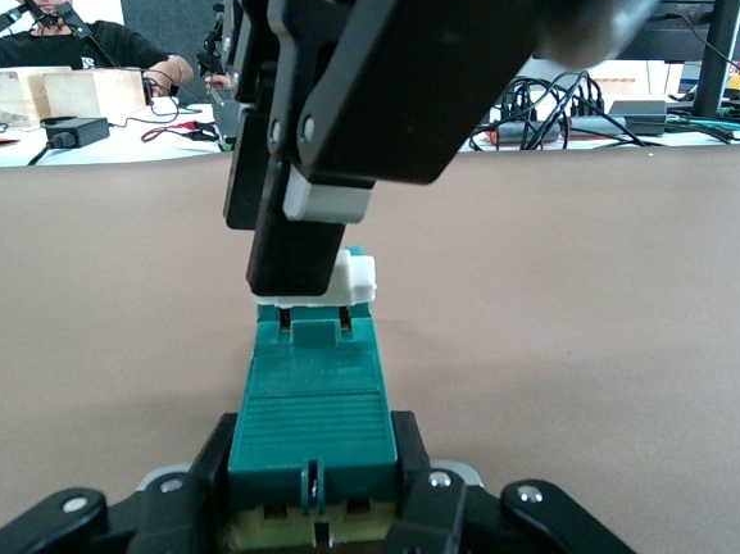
How far should the fingers shift up or down, in the wrist frame, to be in line with the load switch located at (313, 400)? Answer in a sentence.
Answer:
You need 23 millimetres up.
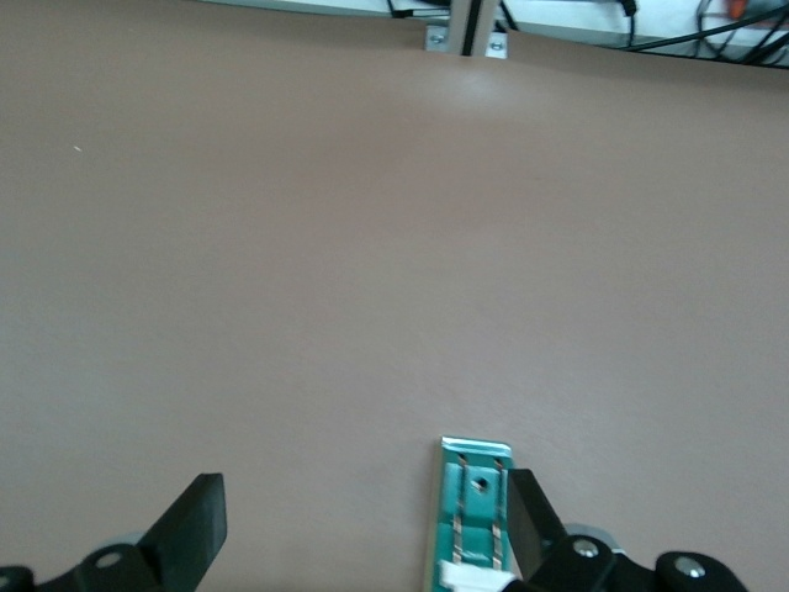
How far should the fingers shift up or down, in the wrist frame, to be in line with the load switch located at (471, 492)? Answer in a sentence.
Answer:
You need 54 millimetres down.
